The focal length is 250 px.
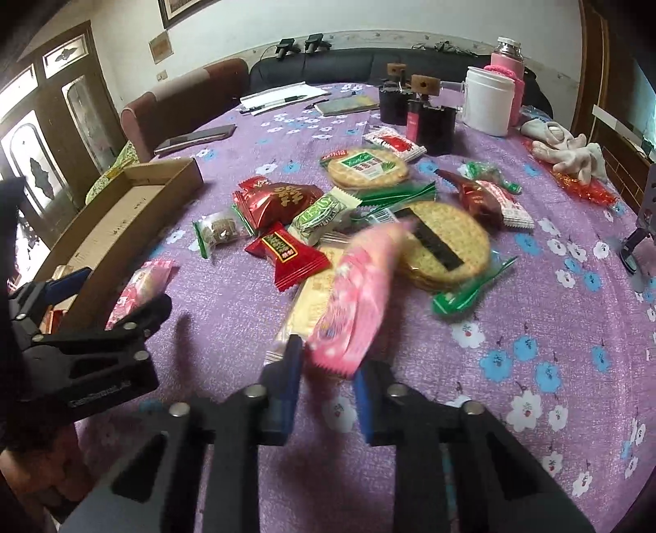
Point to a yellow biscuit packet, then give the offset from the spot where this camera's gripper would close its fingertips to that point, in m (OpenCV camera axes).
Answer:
(314,304), offset (-0.008, -0.021, 0.012)

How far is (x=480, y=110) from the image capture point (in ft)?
0.888

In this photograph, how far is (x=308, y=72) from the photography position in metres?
1.100

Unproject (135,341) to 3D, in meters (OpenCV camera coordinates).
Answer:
(-0.096, 0.033, 0.098)

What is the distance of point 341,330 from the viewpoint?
4.38 inches

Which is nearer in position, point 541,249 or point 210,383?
point 210,383

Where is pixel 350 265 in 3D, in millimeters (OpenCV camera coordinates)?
(12, -5, 127)

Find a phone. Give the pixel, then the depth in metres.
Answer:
(195,140), 0.369 metres

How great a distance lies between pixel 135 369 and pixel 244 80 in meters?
1.949

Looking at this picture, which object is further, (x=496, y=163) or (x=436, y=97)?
(x=436, y=97)

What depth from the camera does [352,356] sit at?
10.6 cm

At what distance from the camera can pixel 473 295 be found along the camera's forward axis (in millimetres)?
128

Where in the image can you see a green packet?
[322, 213]

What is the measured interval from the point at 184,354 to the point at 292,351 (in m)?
0.085

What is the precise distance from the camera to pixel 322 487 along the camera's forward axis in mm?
88

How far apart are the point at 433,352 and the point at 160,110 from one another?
153.1cm

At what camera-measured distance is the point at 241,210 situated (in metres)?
0.197

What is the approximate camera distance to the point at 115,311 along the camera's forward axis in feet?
0.470

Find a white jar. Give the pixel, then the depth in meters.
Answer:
(490, 101), 0.248 meters

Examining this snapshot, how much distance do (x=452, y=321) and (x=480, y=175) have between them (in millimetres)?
154

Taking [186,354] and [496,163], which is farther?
[496,163]
